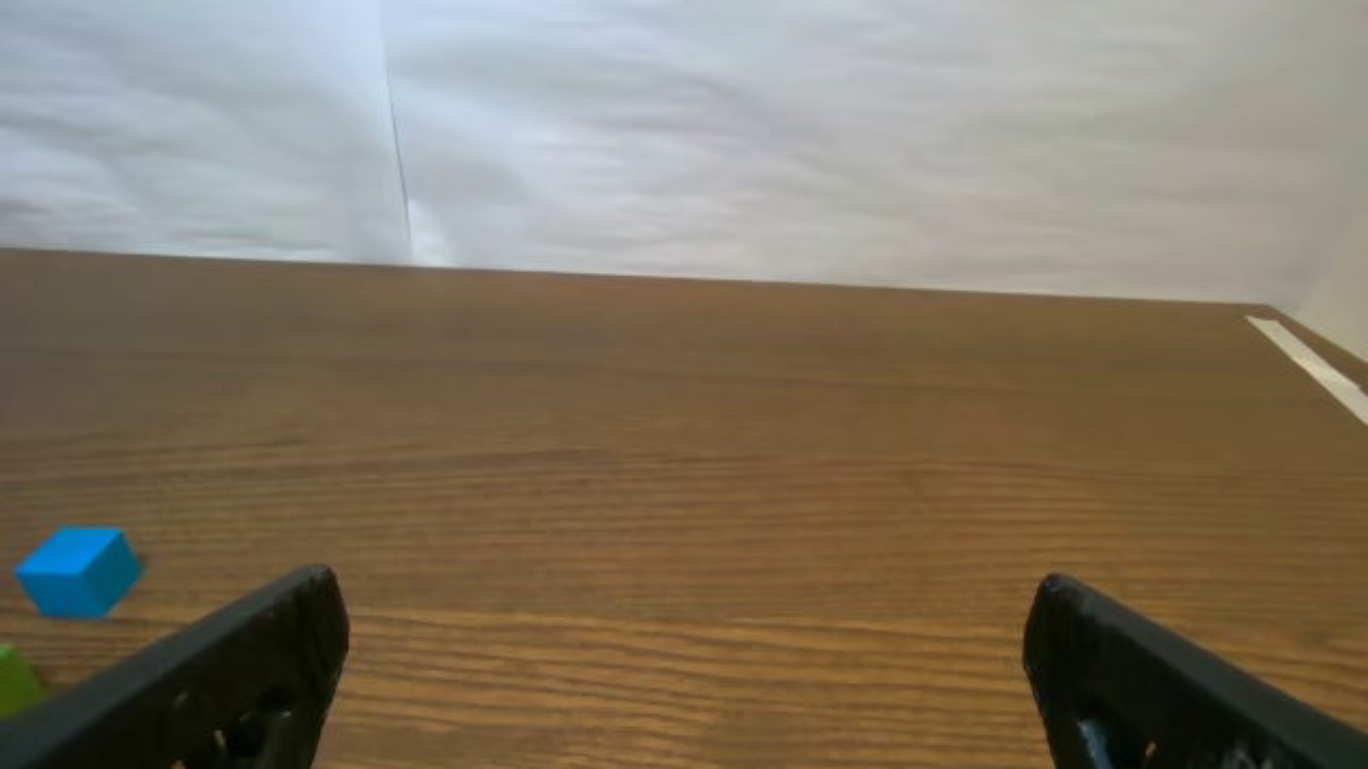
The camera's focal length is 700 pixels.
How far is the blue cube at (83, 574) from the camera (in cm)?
30.3
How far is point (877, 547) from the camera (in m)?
0.360
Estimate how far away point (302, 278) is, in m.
0.600
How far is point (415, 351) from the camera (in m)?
0.505
